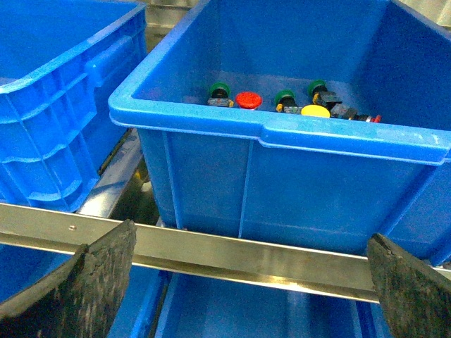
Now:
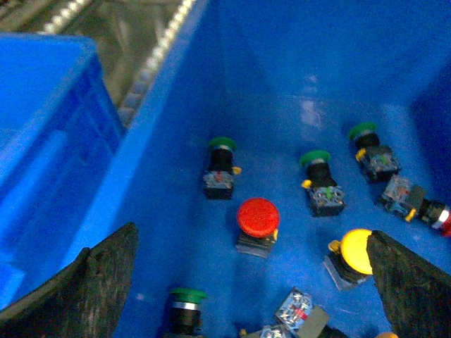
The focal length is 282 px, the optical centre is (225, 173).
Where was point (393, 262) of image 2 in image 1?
on the gripper
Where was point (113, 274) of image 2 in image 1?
on the gripper
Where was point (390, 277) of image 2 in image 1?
on the gripper
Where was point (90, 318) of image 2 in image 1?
on the gripper
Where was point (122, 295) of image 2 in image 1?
on the gripper
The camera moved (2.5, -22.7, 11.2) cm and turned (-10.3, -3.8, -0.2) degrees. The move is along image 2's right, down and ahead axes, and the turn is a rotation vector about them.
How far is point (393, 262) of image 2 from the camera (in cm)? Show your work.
Same point in image 1: it moves with the camera, so can't triangulate
Estimated depth ≈ 8.7 cm
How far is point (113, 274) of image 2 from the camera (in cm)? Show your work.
Same point in image 1: it moves with the camera, so can't triangulate
Estimated depth ≈ 8.2 cm
